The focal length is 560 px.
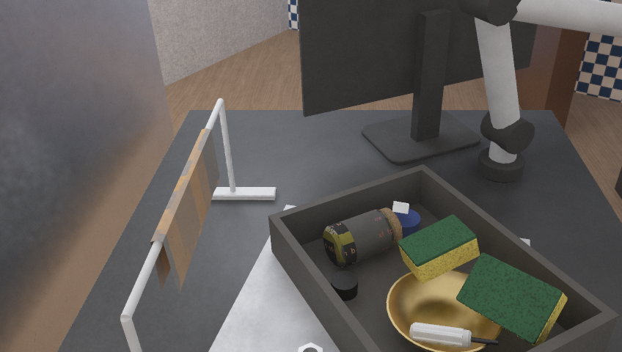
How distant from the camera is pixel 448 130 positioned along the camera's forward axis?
121.6cm

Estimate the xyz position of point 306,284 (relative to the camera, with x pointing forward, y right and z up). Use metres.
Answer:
(0.797, -0.006, -0.155)

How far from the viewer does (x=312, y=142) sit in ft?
3.979

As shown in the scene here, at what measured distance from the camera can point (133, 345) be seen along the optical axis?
1.846 feet

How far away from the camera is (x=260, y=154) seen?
1180 mm

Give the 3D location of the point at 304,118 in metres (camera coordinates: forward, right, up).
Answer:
(1.308, -0.016, 0.135)

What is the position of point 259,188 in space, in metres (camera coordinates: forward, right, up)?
(1.054, -0.098, -0.023)

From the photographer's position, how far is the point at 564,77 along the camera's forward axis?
250.4 centimetres

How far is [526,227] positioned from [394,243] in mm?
243

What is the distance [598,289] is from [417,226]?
0.923 ft

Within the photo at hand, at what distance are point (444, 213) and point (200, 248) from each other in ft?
1.368

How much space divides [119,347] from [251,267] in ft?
0.750

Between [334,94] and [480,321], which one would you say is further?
[334,94]

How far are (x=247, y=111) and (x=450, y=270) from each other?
28.40 inches

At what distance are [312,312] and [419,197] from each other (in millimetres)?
318

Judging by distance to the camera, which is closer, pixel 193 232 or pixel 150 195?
pixel 193 232

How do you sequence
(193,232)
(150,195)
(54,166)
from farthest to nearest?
(150,195), (54,166), (193,232)

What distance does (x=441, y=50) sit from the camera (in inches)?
42.57

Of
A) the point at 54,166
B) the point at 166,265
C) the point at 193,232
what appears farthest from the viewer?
the point at 54,166

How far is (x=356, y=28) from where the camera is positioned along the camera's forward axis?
101.5 centimetres

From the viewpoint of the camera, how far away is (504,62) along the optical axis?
0.918 metres

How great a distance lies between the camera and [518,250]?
2.626 ft

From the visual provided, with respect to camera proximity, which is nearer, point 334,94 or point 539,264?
point 539,264
